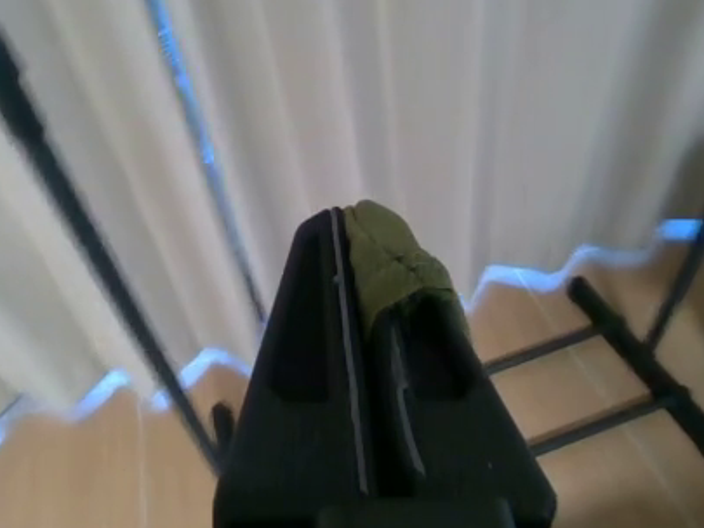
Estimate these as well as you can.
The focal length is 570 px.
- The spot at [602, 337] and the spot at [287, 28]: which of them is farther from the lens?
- The spot at [602, 337] sits farther back.
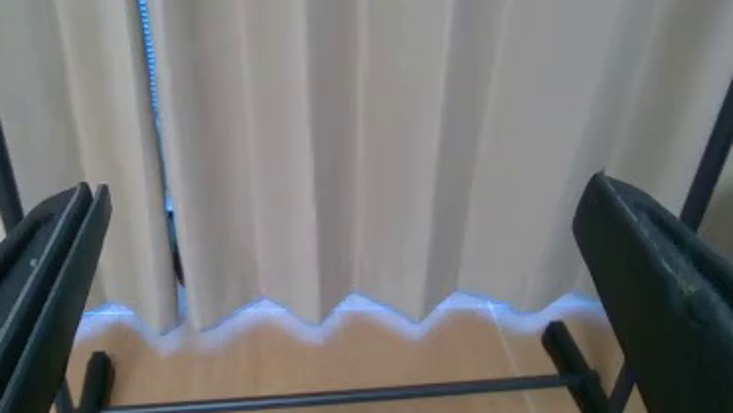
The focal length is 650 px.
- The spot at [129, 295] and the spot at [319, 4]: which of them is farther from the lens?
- The spot at [129, 295] sits farther back.
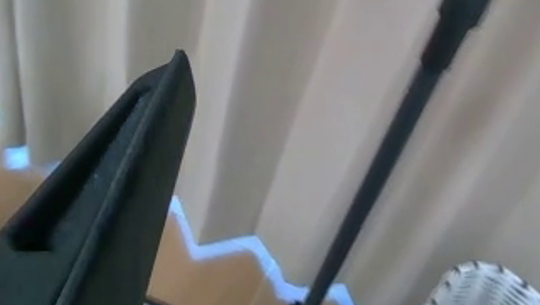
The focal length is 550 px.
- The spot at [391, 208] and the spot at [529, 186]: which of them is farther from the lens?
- The spot at [391, 208] sits farther back.
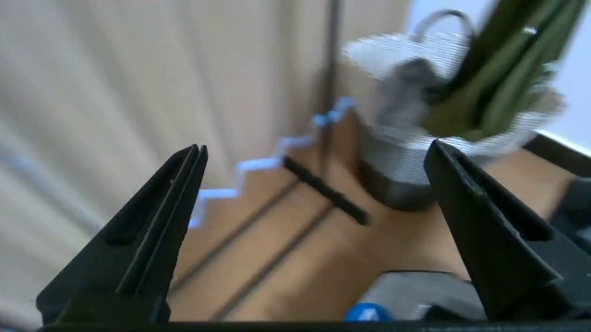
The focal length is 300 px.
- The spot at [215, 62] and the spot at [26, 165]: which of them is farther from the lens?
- The spot at [215, 62] sits farther back.
